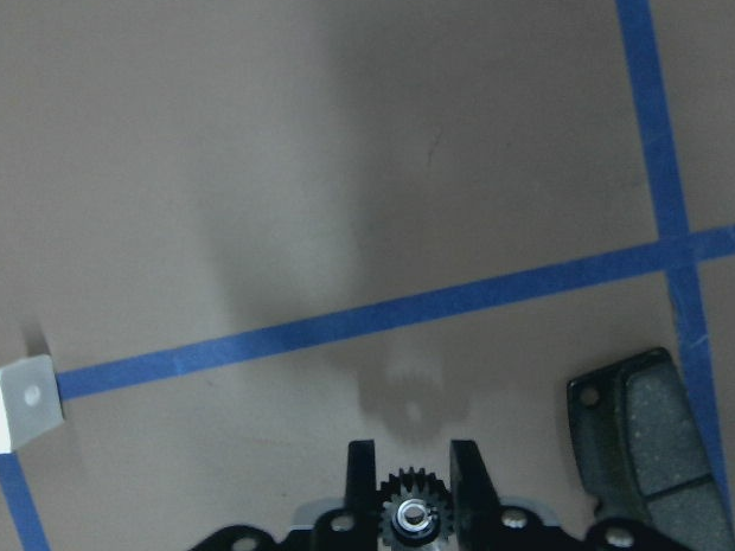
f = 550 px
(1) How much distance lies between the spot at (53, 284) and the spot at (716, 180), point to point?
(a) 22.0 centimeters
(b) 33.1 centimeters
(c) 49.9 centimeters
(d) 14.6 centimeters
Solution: a
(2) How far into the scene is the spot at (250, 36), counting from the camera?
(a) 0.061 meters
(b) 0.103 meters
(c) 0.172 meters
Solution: c
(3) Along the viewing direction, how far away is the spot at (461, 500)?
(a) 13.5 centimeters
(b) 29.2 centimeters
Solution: a
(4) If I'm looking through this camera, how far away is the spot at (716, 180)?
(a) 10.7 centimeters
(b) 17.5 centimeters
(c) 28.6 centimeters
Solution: b
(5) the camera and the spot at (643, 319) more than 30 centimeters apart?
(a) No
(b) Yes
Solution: a
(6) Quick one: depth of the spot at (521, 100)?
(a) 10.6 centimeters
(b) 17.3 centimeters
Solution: b
